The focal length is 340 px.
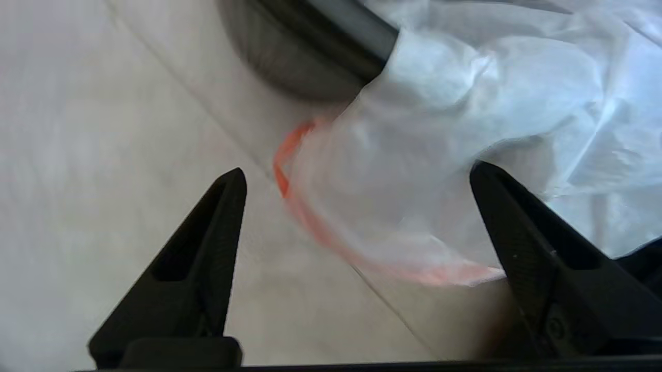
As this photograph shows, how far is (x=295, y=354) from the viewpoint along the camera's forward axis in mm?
396

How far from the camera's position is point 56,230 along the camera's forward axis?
301mm

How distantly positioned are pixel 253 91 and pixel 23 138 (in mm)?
192

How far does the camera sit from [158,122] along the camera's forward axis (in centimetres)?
30.7

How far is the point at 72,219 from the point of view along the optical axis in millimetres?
302

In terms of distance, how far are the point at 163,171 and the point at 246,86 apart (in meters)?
0.112

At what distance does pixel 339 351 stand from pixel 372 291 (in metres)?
0.084

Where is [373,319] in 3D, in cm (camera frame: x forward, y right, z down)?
(41.8, 5.5, 15.9)

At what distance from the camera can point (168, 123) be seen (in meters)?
0.310

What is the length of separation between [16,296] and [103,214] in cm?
10.4

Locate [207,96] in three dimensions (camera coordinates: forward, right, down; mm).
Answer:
(315, -113, -88)

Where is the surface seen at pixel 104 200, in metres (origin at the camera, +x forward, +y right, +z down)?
(0.307, -0.203, 0.009)

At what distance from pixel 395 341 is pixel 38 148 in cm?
42.9

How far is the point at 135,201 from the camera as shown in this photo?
314mm

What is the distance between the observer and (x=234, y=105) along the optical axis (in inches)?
12.73

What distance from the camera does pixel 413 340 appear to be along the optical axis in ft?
1.451

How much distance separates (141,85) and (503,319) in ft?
1.606

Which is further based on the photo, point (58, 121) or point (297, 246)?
point (297, 246)

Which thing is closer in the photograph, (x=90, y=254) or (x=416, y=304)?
(x=90, y=254)

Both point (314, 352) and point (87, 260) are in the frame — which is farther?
point (314, 352)

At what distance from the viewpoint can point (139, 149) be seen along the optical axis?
1.006 feet
